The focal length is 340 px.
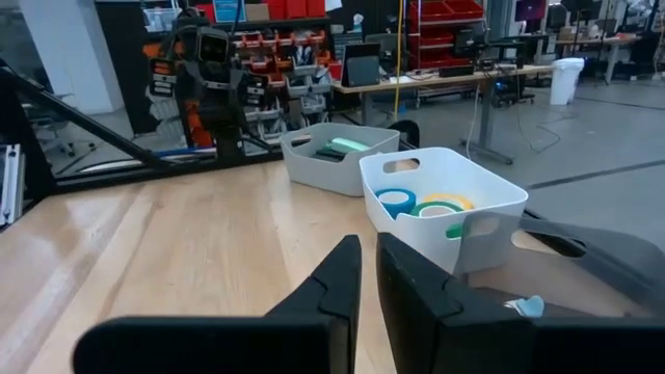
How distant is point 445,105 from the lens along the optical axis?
5.127 metres

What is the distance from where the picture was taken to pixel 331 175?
0.557 meters

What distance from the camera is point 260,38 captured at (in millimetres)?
2230

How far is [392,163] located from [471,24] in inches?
174.14

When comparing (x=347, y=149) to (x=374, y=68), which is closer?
(x=347, y=149)

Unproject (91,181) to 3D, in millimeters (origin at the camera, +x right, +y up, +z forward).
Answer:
(-489, 14, 674)

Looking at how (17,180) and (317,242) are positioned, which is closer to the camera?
(317,242)

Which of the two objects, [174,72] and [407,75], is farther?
[407,75]

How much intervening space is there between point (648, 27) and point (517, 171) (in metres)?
3.760

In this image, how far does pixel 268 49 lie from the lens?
228.2 cm

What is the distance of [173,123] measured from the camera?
2.789 m

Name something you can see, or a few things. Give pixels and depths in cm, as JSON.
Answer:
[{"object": "light grey bin", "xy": [343, 174], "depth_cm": 54.2}]

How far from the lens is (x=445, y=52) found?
4.251 m

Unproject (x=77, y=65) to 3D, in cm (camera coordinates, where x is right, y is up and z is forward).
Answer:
(-308.6, 147.9, 400.6)

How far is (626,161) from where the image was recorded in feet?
9.360

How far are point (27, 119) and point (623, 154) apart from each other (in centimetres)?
399.7

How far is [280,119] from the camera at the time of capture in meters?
2.411

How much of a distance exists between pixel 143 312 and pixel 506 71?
3043 millimetres
